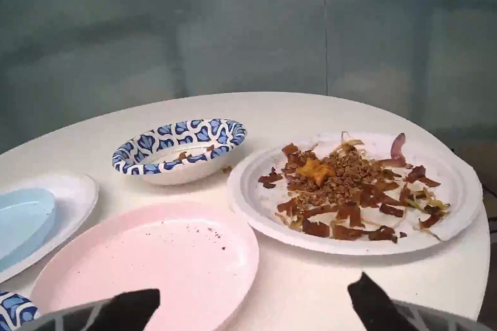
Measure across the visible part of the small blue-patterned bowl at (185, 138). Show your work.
True size ≈ 16.2 cm
Opposite edges: (115, 168), (245, 136)
Size in the image = √((245 - 115)² + (168 - 136)²) = 134 px
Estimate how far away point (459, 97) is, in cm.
94.1
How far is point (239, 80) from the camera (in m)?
0.90
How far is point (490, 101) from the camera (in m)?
0.95
